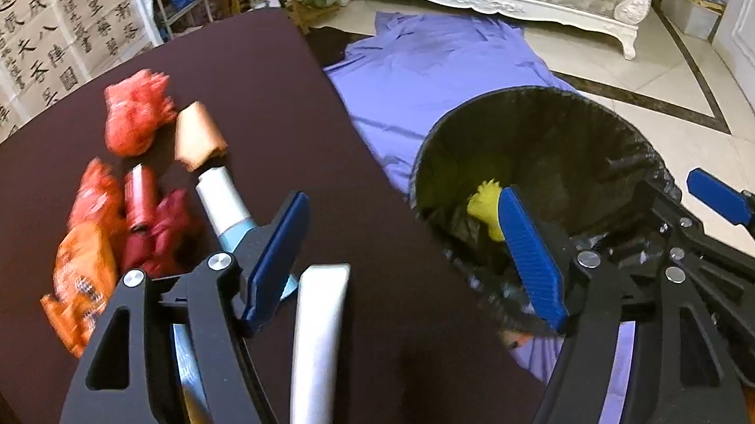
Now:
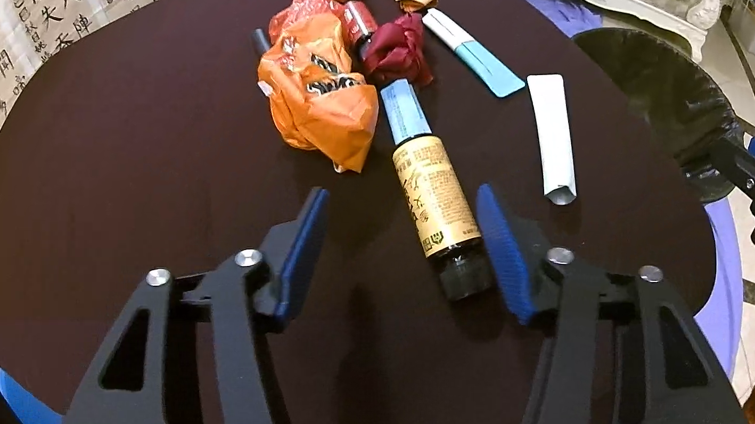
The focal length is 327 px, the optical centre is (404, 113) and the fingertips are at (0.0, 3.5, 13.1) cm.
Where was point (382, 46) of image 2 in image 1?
[135, 260]
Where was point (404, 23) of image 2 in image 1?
[164, 215]
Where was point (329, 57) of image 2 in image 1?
[94, 278]
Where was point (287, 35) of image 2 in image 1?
[63, 251]
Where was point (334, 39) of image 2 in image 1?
[97, 252]
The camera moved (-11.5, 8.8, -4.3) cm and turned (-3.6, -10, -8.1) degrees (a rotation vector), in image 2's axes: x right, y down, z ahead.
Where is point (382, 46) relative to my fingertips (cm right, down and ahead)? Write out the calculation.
Match in image 1: (135, 260)
Lens distortion: too large to triangulate
Depth ≈ 18.2 cm
Right of the camera = (x - centre x) × depth / focal length = (382 - 404) × 18.2 / 327 = -1.2 cm
Down from the camera = (y - centre y) × depth / focal length = (46 - 113) × 18.2 / 327 = -3.7 cm
From the fingertips = (right, down, depth) - fingertips = (-1.2, -3.7, 18.2) - (0.0, 3.5, 13.1) = (-1.2, -7.2, 5.1) cm
Would closing now pinch that exact spot? no
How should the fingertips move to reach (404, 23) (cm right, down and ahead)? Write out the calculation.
Match in image 1: (164, 215)
Lens distortion: too large to triangulate
Depth ≈ 21.0 cm
Right of the camera ≈ 0.0 cm
Down from the camera ≈ -6.0 cm
From the fingertips = (right, down, depth) - fingertips = (0.0, -6.0, 21.0) - (0.0, 3.5, 13.1) = (0.0, -9.5, 7.9) cm
Would closing now pinch that exact spot? no
